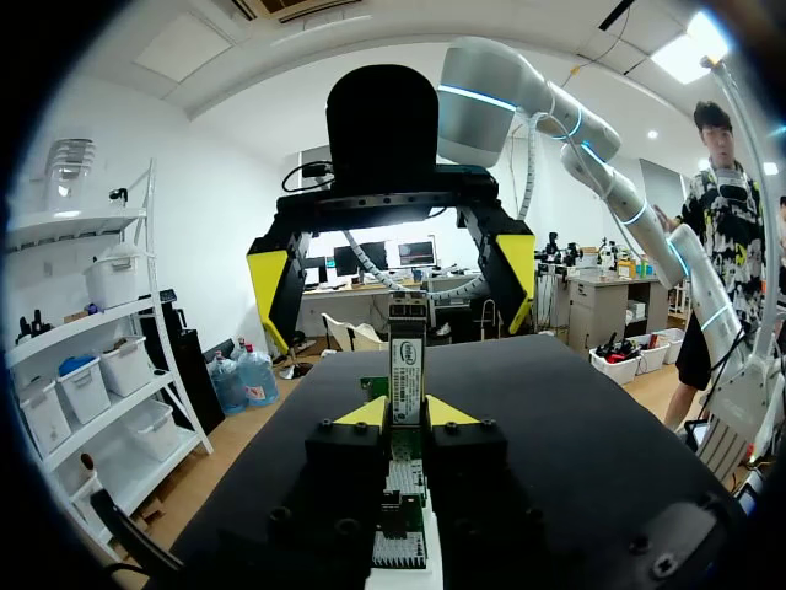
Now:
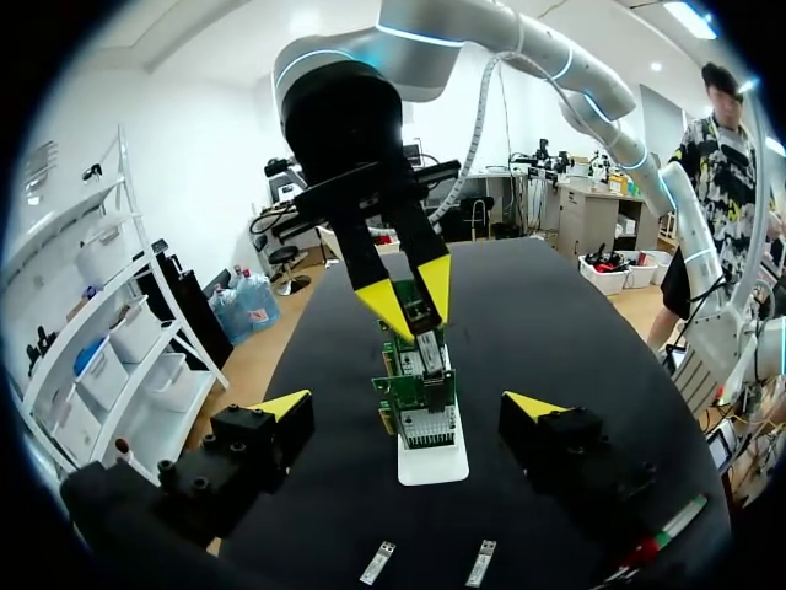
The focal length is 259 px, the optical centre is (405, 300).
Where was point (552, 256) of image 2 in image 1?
[560, 349]
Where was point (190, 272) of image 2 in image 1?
[194, 331]
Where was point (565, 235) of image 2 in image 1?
[575, 330]
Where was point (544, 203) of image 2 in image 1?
[554, 299]
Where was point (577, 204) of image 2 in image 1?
[587, 296]
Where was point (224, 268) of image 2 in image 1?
[228, 338]
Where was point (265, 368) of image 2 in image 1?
hidden
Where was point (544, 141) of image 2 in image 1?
[554, 235]
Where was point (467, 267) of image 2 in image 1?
[469, 367]
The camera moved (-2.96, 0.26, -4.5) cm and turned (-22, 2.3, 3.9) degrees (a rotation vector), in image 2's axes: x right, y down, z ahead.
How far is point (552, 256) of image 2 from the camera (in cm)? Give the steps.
Same point in image 1: (560, 349)
Lens distortion: too large to triangulate
Depth by eye ≈ 63.3 cm
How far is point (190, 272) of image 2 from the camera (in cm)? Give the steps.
Same point in image 1: (194, 331)
Lens distortion: too large to triangulate
Depth by eye ≈ 128.5 cm
